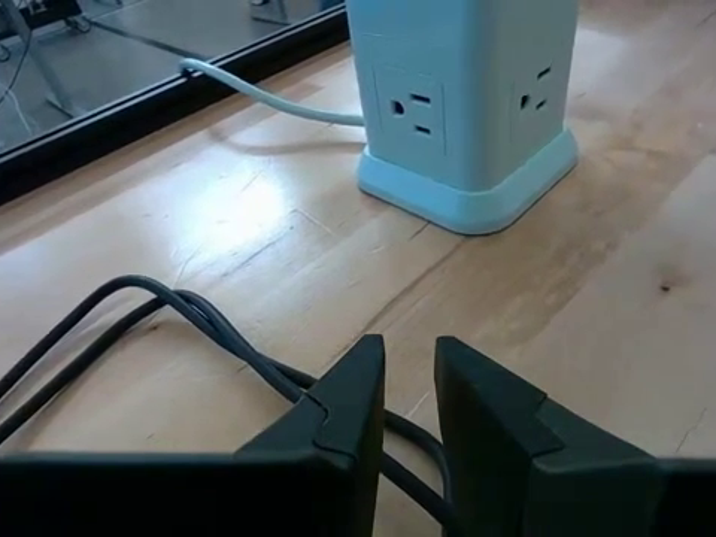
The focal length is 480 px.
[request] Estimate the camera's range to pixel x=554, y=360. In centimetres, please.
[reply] 14.6 cm from the camera.
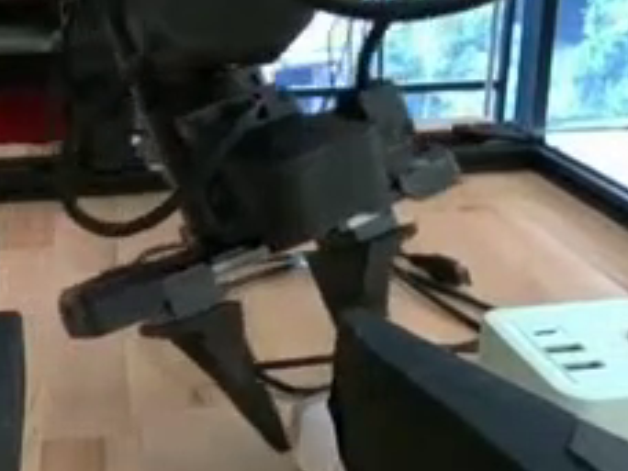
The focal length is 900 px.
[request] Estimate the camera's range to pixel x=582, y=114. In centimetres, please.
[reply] 407.0 cm from the camera.
